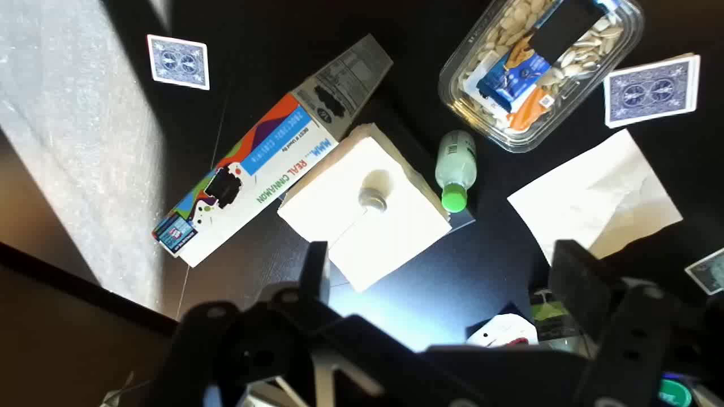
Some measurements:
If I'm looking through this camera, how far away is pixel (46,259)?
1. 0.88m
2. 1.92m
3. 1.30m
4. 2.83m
1.
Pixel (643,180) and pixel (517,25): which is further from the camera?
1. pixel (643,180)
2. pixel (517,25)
1.
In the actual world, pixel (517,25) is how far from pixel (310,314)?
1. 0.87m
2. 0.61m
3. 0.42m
3.
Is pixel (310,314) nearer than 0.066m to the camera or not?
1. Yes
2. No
2.
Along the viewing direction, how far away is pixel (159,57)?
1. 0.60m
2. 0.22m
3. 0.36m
1.
